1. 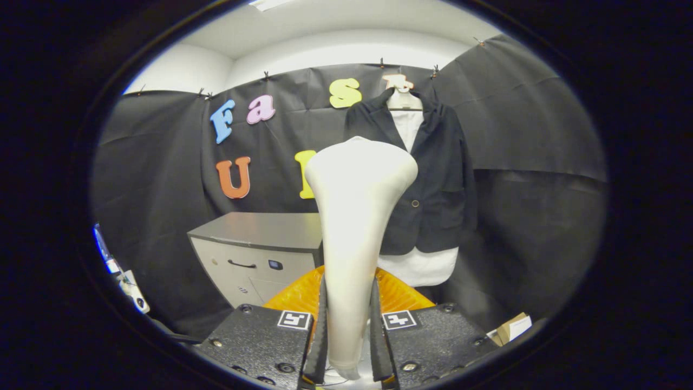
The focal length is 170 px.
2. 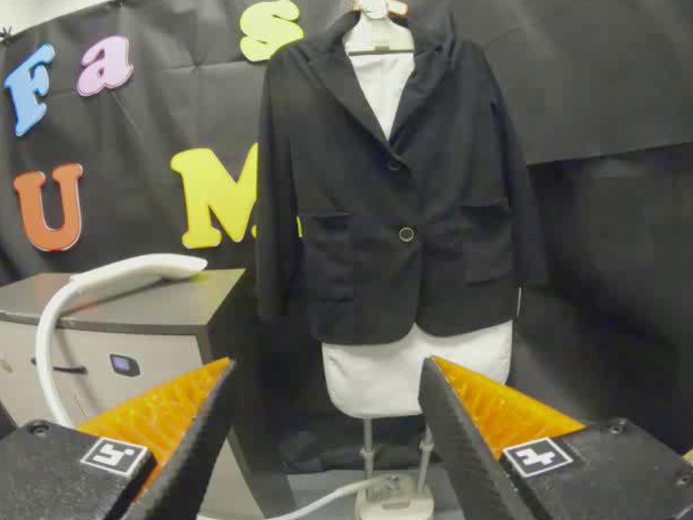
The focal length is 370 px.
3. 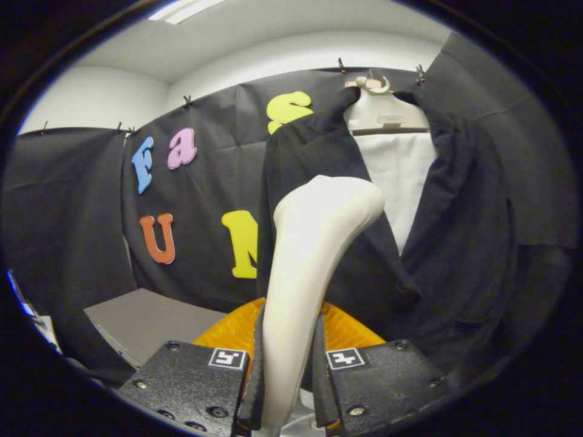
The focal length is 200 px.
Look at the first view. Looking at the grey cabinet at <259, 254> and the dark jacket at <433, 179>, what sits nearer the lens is the grey cabinet.
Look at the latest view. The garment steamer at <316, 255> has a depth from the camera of 0.118 m.
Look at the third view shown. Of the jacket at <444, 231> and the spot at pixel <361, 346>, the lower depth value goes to the spot at pixel <361, 346>.
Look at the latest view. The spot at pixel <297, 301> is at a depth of 0.105 m.
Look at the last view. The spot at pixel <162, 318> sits 0.388 m from the camera.
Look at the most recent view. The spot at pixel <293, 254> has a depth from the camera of 0.121 m.
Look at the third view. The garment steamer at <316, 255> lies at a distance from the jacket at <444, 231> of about 0.200 m.
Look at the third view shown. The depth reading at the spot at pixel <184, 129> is 0.780 m.
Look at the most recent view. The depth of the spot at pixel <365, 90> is 0.255 m.
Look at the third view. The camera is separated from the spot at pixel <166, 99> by 1.258 m.
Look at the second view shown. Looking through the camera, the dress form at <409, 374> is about 0.598 m away.
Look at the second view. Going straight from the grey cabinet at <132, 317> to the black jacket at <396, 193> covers 0.457 m.
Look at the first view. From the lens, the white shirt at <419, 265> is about 0.544 m away.
